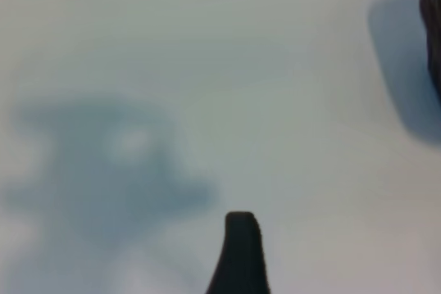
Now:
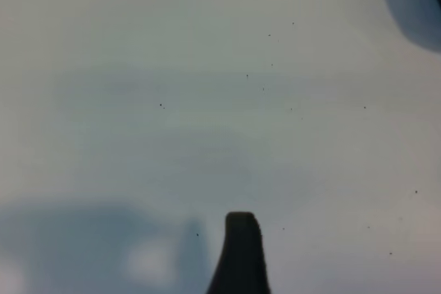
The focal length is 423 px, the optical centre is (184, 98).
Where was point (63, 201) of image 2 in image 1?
out of view
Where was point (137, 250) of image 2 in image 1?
out of view
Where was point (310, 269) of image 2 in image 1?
out of view
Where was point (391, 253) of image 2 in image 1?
out of view
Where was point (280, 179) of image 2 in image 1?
out of view
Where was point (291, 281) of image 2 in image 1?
out of view
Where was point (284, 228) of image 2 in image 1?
out of view
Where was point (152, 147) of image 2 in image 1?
out of view
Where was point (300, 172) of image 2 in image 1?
out of view
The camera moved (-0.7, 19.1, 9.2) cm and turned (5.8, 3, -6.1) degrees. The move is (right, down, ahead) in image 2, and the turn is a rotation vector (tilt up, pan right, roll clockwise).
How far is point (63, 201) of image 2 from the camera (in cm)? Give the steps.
In image 1: out of view, so can't triangulate
Depth by eye ≈ 24.3 cm
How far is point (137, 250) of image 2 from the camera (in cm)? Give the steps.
In image 1: out of view, so can't triangulate
Depth by eye ≈ 23.0 cm
